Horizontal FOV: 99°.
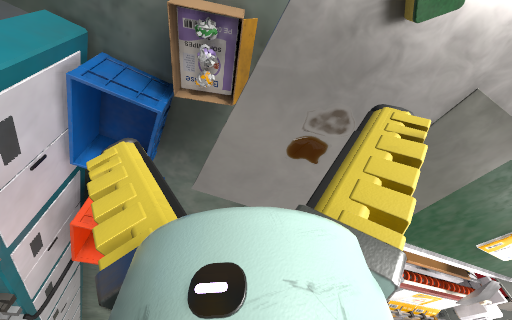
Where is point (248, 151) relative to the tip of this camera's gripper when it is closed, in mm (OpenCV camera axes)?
(-16, -13, 408)

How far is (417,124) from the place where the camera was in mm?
85

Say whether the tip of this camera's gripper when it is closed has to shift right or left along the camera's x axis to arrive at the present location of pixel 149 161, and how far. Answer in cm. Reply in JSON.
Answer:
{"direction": "left", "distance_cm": 4.5}

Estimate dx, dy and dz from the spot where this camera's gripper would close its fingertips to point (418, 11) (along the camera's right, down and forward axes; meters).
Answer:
(0.234, -0.204, 0.194)

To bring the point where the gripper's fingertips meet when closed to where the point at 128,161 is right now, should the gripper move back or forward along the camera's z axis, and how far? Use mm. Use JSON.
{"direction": "back", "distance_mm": 23}

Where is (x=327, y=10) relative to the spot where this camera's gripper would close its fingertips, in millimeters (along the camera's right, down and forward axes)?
(112, -223, 218)

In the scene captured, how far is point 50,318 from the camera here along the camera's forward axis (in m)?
2.249

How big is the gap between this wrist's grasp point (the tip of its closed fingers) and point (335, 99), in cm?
37.5

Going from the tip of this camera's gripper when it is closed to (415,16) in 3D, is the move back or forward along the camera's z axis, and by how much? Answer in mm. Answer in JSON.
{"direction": "forward", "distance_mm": 199}

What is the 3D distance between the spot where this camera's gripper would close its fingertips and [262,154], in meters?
0.416

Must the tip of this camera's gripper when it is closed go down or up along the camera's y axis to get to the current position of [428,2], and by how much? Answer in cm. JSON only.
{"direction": "up", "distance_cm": 21.2}

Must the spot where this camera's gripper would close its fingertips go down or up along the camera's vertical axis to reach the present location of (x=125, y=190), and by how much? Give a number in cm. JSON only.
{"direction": "down", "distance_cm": 1.9}

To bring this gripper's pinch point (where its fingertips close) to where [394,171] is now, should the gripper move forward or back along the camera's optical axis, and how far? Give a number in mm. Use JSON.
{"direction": "back", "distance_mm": 49}

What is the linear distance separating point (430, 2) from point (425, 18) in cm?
1.9

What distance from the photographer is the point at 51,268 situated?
5.694ft

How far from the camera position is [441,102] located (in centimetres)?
44.5

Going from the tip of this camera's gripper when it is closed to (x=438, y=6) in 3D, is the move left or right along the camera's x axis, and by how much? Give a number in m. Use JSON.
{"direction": "right", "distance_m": 0.260}

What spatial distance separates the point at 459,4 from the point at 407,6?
6.4 centimetres

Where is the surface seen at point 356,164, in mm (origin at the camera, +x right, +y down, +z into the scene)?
(34, 2, 75)
